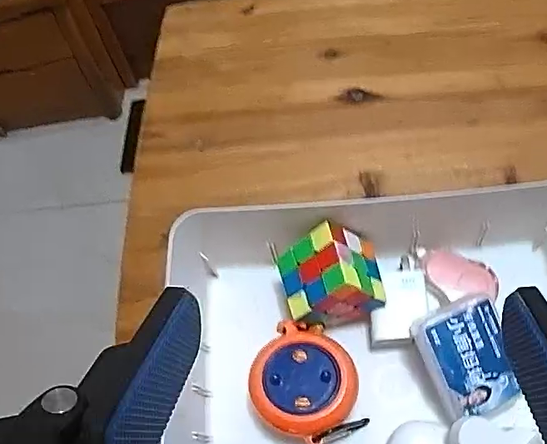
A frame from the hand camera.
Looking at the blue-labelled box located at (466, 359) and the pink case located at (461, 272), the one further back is the pink case.
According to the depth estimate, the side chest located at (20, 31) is 112.3 centimeters from the camera.
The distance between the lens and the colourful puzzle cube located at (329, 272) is 35.2 centimeters.
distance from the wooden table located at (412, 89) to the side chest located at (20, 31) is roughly 106.0 centimeters
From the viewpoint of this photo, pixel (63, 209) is 131.4 centimeters away.
